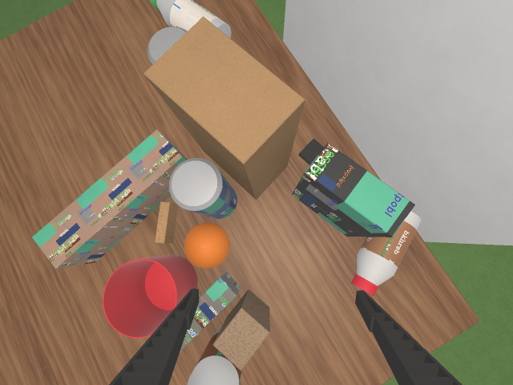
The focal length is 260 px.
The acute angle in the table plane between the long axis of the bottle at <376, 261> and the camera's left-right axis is 59°.
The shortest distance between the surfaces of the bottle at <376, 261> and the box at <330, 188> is 1.3 cm.
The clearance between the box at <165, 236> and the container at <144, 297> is 1.6 cm.
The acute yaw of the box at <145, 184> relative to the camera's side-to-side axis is 43°.
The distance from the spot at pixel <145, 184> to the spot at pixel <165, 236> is 7.6 cm.
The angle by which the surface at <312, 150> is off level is 0°.
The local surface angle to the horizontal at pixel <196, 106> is 0°.
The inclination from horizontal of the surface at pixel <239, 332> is 0°.
